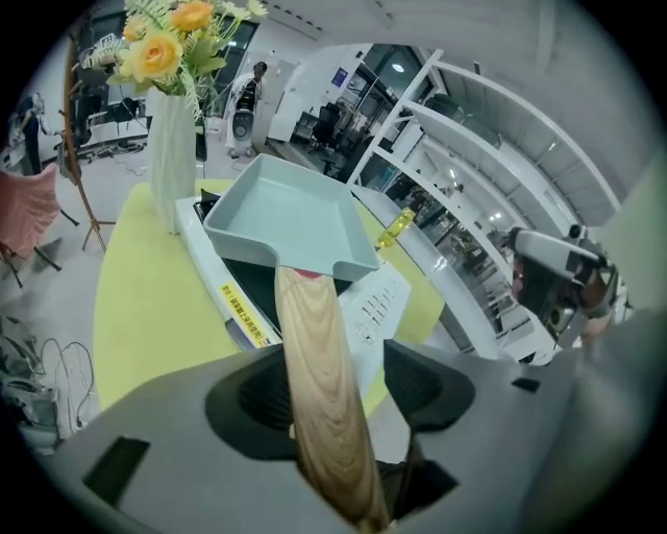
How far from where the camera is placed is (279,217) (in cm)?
14.8

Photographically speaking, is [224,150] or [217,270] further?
[224,150]

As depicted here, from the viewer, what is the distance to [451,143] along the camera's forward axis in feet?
2.95

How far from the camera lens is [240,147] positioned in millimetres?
1902

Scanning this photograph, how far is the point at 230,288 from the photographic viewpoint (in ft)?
0.45

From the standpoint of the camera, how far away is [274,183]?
0.23m

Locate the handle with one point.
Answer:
[319, 365]

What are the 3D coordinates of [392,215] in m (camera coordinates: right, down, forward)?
(0.490, -0.434, 1.268)

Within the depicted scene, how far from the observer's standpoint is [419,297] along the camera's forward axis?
0.43m

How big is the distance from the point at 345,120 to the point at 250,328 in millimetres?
5261

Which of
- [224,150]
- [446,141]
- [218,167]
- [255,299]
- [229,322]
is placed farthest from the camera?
[224,150]

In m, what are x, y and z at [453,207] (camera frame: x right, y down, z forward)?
(0.697, -0.346, 0.762)

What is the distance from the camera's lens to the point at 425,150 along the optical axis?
1275 mm

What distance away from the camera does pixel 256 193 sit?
0.15 meters

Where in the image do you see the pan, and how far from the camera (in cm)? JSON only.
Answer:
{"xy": [288, 214], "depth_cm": 15.5}

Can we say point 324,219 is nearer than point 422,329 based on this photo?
Yes

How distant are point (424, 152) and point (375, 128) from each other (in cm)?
434.6

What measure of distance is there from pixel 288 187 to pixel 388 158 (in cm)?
107.3

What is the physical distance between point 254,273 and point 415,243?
4.017ft
